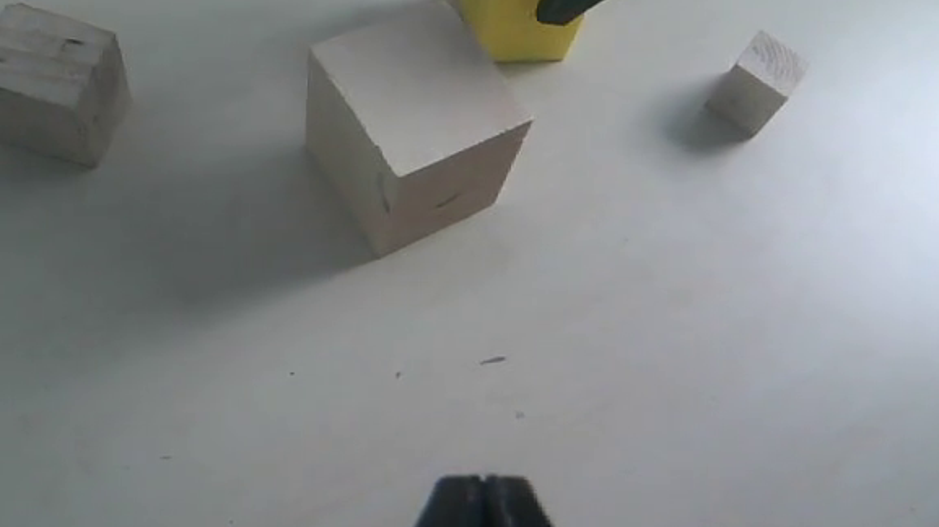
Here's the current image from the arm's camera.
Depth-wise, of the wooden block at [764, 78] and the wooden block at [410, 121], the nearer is the wooden block at [410, 121].
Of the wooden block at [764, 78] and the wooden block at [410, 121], the wooden block at [410, 121] is taller.
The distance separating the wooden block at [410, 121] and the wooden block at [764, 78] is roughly 9 inches.
